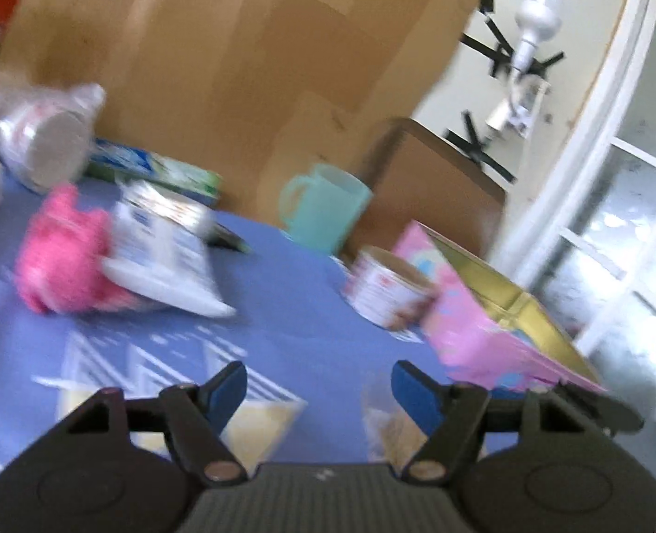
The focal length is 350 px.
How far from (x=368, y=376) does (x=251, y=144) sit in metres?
0.336

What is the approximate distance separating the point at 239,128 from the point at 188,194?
12.2cm

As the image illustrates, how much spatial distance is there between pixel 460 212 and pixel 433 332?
313 millimetres

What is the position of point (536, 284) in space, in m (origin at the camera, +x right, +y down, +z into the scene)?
(0.487, 0.037, 0.700)

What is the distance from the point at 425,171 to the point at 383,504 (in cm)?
52.4

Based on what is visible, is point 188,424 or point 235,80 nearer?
point 188,424

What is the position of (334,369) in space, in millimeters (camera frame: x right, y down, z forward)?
(5, 74, 241)

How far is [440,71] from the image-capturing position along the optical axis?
45.6cm

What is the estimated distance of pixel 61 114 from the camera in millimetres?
220

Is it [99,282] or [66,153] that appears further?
[66,153]

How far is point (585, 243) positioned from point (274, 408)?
74.6 centimetres

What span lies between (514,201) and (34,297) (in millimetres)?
795

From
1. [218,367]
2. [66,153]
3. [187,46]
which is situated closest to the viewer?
[218,367]

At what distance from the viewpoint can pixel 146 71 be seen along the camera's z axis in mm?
340

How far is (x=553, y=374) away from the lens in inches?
11.84

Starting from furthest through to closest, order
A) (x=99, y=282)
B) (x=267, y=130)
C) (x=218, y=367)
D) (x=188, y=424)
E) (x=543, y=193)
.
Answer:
(x=543, y=193) → (x=267, y=130) → (x=218, y=367) → (x=99, y=282) → (x=188, y=424)

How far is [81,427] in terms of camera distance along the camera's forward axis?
2.52 inches

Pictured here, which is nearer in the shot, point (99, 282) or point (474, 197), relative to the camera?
point (99, 282)

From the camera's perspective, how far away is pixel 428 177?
0.520 m

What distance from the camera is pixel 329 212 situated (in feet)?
1.364

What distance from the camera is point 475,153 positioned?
56.6 cm

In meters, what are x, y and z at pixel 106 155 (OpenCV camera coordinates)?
(-0.251, -0.130, 0.318)

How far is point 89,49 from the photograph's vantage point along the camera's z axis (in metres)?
0.294
